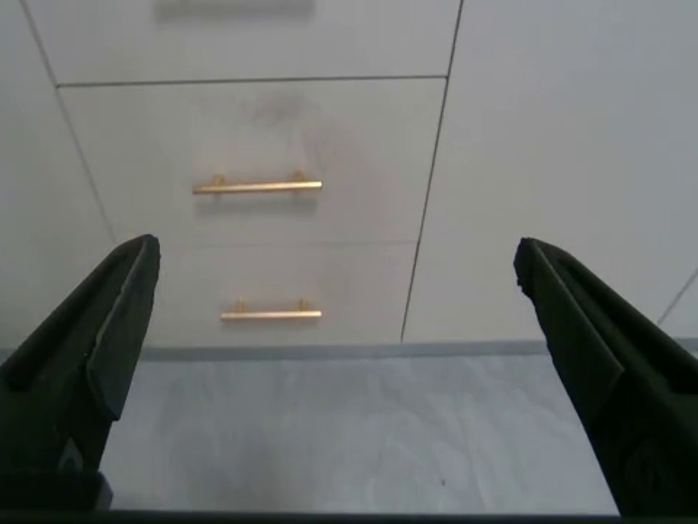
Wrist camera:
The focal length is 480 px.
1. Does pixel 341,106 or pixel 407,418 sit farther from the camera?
pixel 407,418
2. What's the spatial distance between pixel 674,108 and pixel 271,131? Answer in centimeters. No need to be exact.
46
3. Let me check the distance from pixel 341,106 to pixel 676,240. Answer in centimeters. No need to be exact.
56
